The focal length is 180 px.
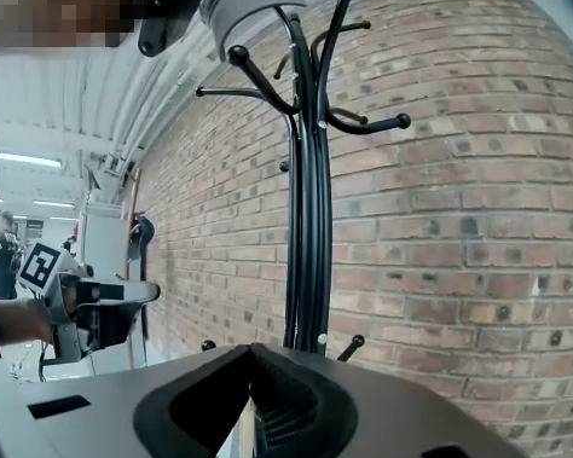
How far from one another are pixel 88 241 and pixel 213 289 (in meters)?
1.235

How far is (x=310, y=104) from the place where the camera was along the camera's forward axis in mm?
218

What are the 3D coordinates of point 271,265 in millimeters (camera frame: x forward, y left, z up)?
(588, 48, -118)

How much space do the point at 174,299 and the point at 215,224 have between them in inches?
24.45

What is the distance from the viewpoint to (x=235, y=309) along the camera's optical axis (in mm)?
653

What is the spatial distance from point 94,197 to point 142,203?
5.830 feet

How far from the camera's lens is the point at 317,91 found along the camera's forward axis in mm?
218

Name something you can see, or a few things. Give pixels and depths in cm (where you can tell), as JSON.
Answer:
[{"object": "coat rack", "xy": [308, 190], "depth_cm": 21.2}, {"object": "brick wall", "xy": [472, 215]}]

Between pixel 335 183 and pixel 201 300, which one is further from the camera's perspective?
pixel 201 300

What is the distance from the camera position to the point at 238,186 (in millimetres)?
733

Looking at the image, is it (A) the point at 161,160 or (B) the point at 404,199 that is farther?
(A) the point at 161,160

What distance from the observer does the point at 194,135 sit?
3.502 ft

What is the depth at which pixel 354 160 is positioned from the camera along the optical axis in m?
0.485

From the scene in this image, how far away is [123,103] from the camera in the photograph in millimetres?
1415

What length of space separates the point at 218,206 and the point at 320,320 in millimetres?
740

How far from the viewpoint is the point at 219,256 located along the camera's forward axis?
2.453 feet

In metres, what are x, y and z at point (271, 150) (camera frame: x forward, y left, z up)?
(0.657, 0.049, 0.290)

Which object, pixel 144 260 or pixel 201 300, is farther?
pixel 144 260
